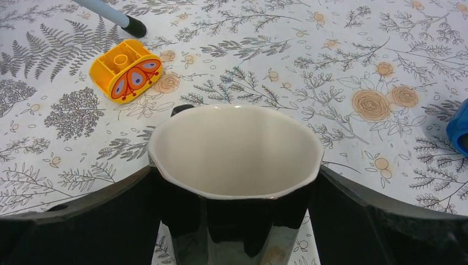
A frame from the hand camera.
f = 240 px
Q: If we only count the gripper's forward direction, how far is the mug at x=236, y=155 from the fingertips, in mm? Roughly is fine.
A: 6
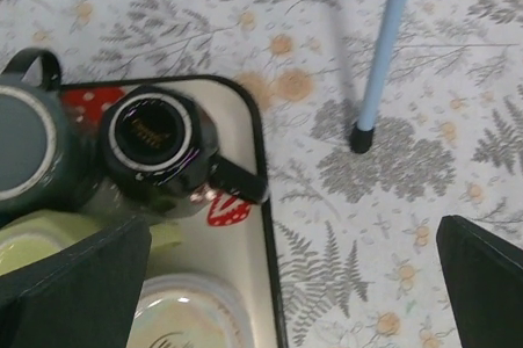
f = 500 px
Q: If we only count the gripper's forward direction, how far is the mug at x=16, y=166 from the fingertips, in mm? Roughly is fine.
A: 106
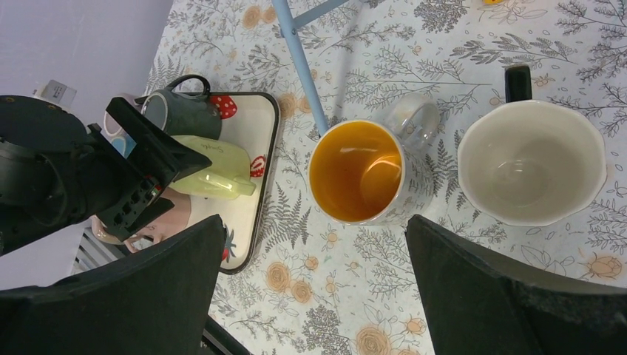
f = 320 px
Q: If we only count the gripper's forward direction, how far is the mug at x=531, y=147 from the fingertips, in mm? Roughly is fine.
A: 116
